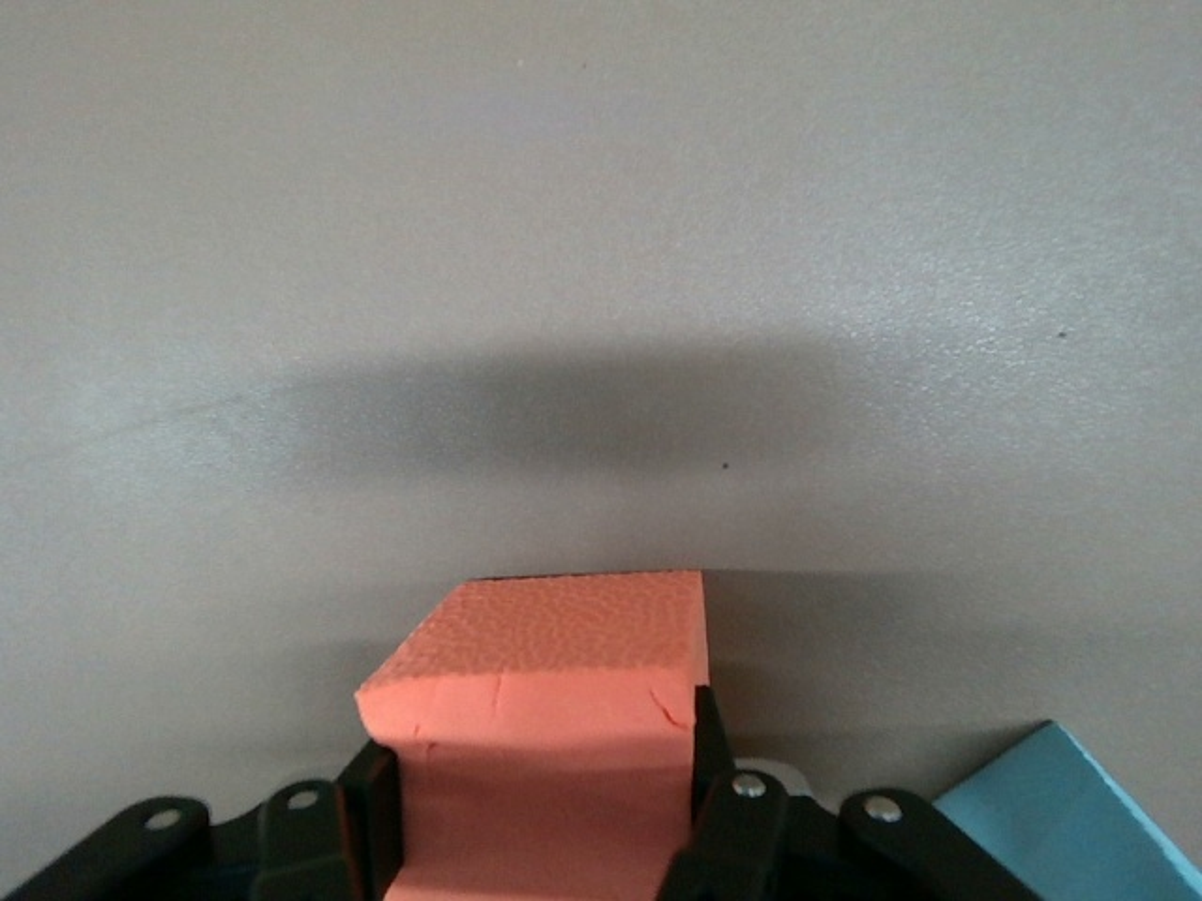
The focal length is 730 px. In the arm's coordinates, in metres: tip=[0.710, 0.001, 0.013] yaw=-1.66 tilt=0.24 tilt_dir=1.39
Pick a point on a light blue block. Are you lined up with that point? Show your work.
Light blue block: pixel (1041, 808)
Spot straight below the gripper: (557, 717)
Offset right in the picture ≈ 0.098 m
Offset up in the picture ≈ -0.007 m
Picture right, in the arm's axes = (cos(yaw), sin(yaw)) = (cos(-1.66), sin(-1.66)) = (-0.089, -0.996)
Picture up, in the arm's axes = (-sin(yaw), cos(yaw)) = (0.996, -0.089)
Move = offset right × picture right + offset up × picture up = 0.098 × (-0.089, -0.996) + (-0.007) × (0.996, -0.089) = (-0.016, -0.097) m
New position = tip + move = (0.710, 0.001) + (-0.016, -0.097) = (0.694, -0.096) m
Distance to move = √((-0.016)² + (-0.097)²) = 0.098 m
Lined up (within 0.02 m)? 0.098 ≥ 0.02, so no
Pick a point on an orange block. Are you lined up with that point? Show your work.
Orange block: pixel (532, 708)
Spot straight below the gripper: (557, 717)
Offset right in the picture ≈ 0.009 m, after correcting for the viewing angle (in raw pixels, the point is left of the landing spot)
Offset up in the picture ≈ 0.023 m
Picture right, in the arm's axes = (cos(yaw), sin(yaw)) = (cos(-1.66), sin(-1.66)) = (-0.089, -0.996)
Picture up, in the arm's axes = (-sin(yaw), cos(yaw)) = (0.996, -0.089)
Move = offset right × picture right + offset up × picture up = 0.009 × (-0.089, -0.996) + 0.023 × (0.996, -0.089) = (0.022, -0.011) m
New position = tip + move = (0.710, 0.001) + (0.022, -0.011) = (0.732, -0.010) m
Distance to move = √(0.022² + (-0.011)²) = 0.025 m
Lined up (within 0.02 m)? 0.025 ≥ 0.02, so no
